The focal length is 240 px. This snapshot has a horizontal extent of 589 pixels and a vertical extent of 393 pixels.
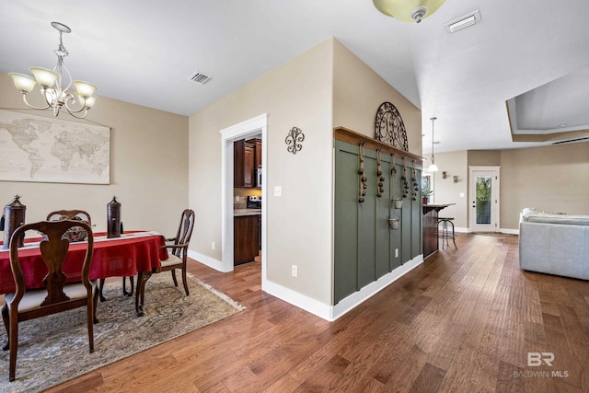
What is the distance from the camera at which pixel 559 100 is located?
4.30m

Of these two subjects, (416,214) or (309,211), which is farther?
(416,214)

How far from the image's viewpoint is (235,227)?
3943 millimetres

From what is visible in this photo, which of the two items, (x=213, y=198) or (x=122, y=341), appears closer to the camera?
(x=122, y=341)

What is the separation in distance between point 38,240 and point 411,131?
4.92 metres

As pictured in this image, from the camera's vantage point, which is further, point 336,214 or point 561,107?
point 561,107

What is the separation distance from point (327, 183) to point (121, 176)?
11.5 ft

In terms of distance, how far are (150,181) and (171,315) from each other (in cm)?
267

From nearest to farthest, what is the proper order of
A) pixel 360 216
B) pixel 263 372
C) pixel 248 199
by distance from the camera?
1. pixel 263 372
2. pixel 360 216
3. pixel 248 199

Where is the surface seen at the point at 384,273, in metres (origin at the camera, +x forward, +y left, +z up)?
(3.10, -1.15, -0.99)

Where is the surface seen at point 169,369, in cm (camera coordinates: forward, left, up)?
(166, 86, -119)

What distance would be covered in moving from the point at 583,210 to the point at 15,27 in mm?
11629

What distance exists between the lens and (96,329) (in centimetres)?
210

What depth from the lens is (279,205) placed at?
286cm

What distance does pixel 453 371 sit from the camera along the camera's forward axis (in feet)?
5.35

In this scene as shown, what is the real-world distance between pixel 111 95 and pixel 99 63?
99 centimetres

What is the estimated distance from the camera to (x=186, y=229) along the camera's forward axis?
117 inches

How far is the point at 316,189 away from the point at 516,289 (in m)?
2.91

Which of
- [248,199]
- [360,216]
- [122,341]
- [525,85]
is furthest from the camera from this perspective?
[248,199]

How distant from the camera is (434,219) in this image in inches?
201

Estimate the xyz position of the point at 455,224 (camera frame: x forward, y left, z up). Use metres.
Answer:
(8.10, -5.38, -0.92)

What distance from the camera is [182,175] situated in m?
4.59

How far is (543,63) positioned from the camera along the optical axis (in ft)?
9.11
